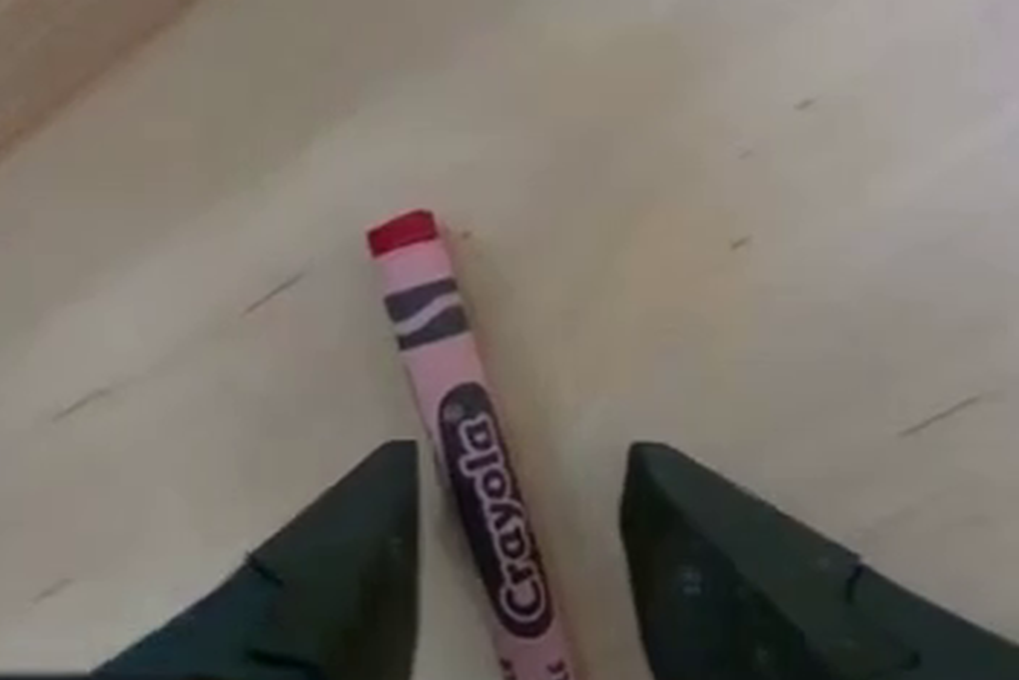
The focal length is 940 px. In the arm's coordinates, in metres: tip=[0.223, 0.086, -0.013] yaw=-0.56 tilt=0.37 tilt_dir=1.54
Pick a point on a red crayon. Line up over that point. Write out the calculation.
Red crayon: at (487, 487)
Where the gripper would land: (529, 484)
Error right in the image ~ -0.004 m
Error up in the image ~ 0.001 m
Image right, in the arm's axes = (cos(yaw), sin(yaw)) = (cos(-0.56), sin(-0.56)) = (0.847, -0.531)
Image up, in the arm's axes = (-sin(yaw), cos(yaw)) = (0.531, 0.847)
Move = error right * image right + error up * image up = -0.004 * (0.847, -0.531) + 0.001 * (0.531, 0.847) = (-0.003, 0.003) m
Goal = tip + move = (0.223, 0.086) + (-0.003, 0.003) = (0.220, 0.089) m
Distance to move = sqrt((-0.003)**2 + 0.003**2) = 0.004 m
Lined up before the move (within 0.02 m)? 0.004 < 0.02, so yes
